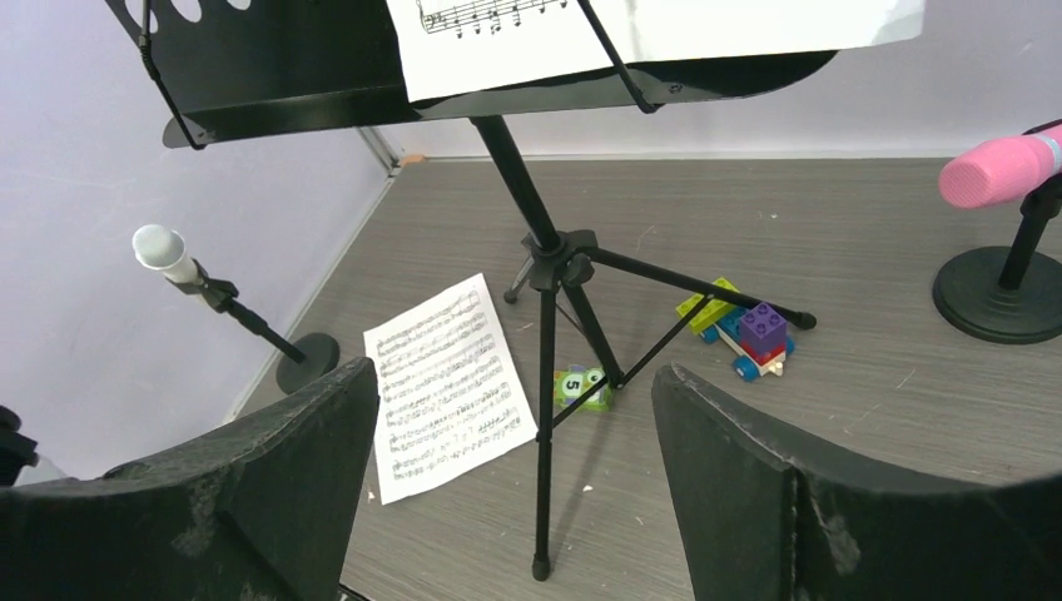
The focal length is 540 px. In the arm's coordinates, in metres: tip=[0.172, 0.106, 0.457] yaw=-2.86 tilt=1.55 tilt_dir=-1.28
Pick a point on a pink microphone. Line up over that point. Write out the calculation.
Pink microphone: at (1012, 163)
Spot straight below the gripper: below the picture
Offset right in the picture ≈ 0.273 m
Offset up in the picture ≈ 0.216 m
Picture right, in the arm's axes = (cos(yaw), sin(yaw)) = (cos(-2.86), sin(-2.86)) = (-0.961, -0.278)
Picture up, in the arm's axes = (-sin(yaw), cos(yaw)) = (0.278, -0.961)
Move = offset right × picture right + offset up × picture up = 0.273 × (-0.961, -0.278) + 0.216 × (0.278, -0.961) = (-0.202, -0.283) m
Goal = tip + move = (0.172, 0.106) + (-0.202, -0.283) = (-0.030, -0.177) m
Distance to move = √((-0.202)² + (-0.283)²) = 0.348 m
Already lined up (within 0.02 m)? 0.348 ≥ 0.02, so no
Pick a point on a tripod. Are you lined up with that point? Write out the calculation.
Tripod: at (565, 253)
Spot straight below the gripper: below the picture
Offset right in the picture ≈ -0.033 m
Offset up in the picture ≈ 0.229 m
Picture right, in the arm's axes = (cos(yaw), sin(yaw)) = (cos(-2.86), sin(-2.86)) = (-0.961, -0.278)
Picture up, in the arm's axes = (-sin(yaw), cos(yaw)) = (0.278, -0.961)
Move = offset right × picture right + offset up × picture up = -0.033 × (-0.961, -0.278) + 0.229 × (0.278, -0.961) = (0.095, -0.211) m
Goal = tip + move = (0.172, 0.106) + (0.095, -0.211) = (0.267, -0.105) m
Distance to move = √(0.095² + (-0.211)²) = 0.231 m
Lined up (within 0.02 m)? 0.231 ≥ 0.02, so no
